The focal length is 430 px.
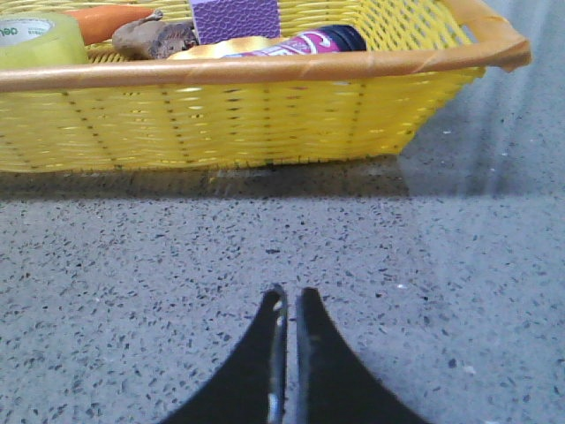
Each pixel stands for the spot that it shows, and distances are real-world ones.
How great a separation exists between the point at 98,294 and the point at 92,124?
76mm

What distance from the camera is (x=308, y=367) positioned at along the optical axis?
7.8 cm

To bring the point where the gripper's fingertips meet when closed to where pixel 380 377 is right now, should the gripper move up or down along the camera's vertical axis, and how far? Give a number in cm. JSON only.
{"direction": "down", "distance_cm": 2.6}

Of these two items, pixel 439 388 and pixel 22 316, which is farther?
pixel 22 316

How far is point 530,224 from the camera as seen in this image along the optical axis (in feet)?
0.65

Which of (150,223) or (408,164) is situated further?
(408,164)

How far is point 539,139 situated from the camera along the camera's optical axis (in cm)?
25.5

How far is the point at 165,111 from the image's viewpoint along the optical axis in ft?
0.61

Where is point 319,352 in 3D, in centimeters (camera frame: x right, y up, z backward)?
(0.6, -2.8, -8.2)

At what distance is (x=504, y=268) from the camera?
0.18m

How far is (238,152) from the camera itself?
217 mm

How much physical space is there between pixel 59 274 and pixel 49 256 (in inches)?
0.57

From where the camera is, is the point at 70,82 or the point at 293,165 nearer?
the point at 70,82

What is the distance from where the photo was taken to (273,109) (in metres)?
0.18

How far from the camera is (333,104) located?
0.587ft

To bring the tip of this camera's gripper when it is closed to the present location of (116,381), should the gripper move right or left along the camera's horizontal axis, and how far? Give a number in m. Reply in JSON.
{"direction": "left", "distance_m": 0.058}

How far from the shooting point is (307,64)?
16.0cm

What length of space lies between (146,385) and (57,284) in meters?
0.07

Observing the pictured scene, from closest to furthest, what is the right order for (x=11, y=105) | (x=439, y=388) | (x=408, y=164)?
(x=439, y=388)
(x=11, y=105)
(x=408, y=164)

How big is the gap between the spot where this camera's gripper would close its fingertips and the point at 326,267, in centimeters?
6.8

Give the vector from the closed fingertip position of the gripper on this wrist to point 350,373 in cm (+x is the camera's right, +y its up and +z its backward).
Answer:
(1.0, 0.2, 4.2)

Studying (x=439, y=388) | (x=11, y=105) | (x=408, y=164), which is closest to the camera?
(x=439, y=388)

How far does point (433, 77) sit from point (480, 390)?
110 mm

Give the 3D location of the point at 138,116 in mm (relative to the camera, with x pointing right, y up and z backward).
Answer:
(-65, 38, -190)

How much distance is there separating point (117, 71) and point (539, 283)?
18.3 centimetres

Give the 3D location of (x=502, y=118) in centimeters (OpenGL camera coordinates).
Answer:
(13.7, 5.3, -27.6)

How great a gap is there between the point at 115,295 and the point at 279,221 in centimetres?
7.9
